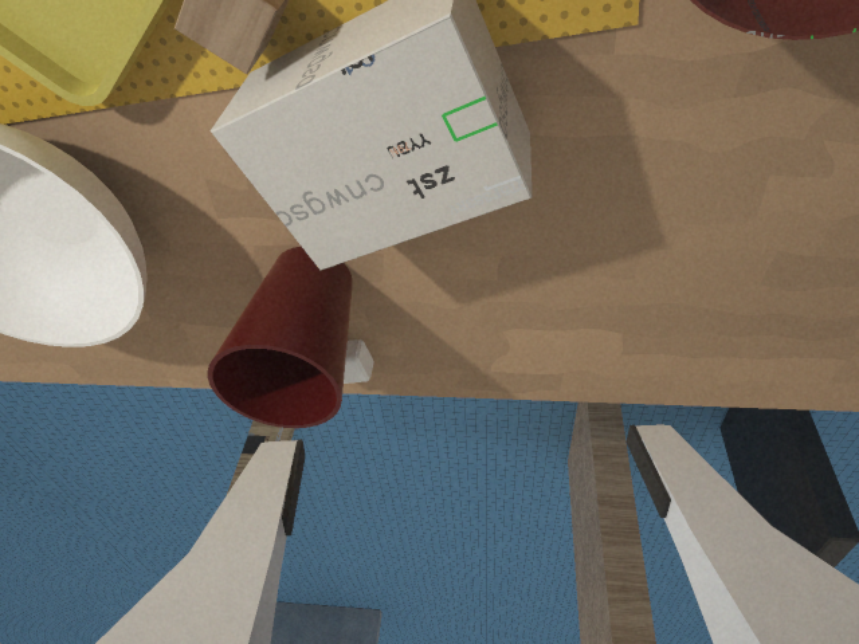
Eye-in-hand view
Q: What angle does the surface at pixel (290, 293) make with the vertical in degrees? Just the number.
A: 7
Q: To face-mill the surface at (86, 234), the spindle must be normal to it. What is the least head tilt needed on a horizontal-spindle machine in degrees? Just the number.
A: 89
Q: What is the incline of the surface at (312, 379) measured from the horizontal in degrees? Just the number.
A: 83
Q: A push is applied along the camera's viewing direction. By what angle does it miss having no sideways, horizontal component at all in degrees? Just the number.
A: 46
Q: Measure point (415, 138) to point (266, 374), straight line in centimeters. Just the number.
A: 19.3
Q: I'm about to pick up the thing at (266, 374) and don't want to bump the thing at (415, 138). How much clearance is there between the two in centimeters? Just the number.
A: 3.4
